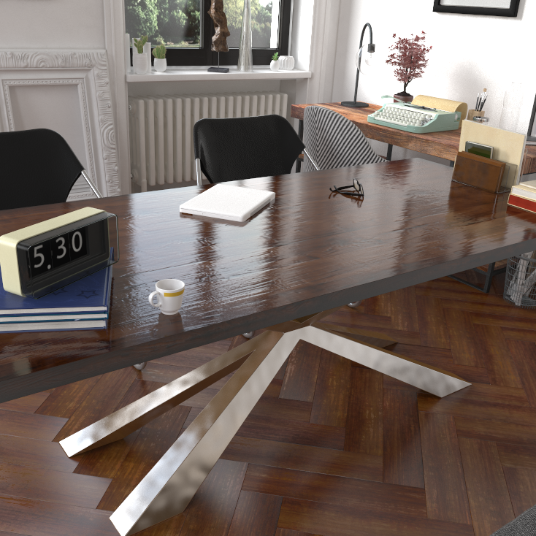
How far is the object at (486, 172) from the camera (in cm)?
264.7
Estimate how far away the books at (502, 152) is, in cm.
267.0
